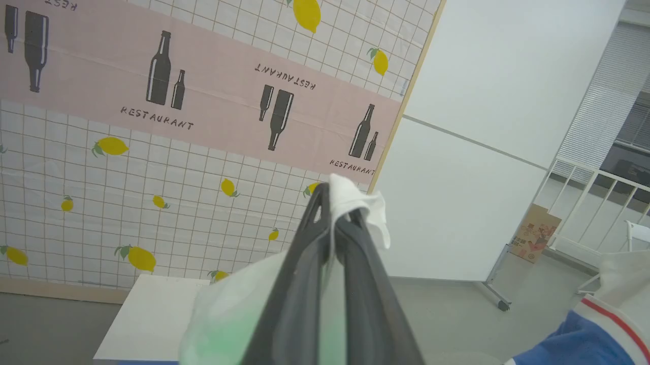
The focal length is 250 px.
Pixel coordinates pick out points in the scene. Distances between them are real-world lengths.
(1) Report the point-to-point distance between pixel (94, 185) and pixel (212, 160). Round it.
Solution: 31 centimeters.
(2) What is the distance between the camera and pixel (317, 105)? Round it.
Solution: 72 centimeters.
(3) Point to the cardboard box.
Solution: (533, 239)
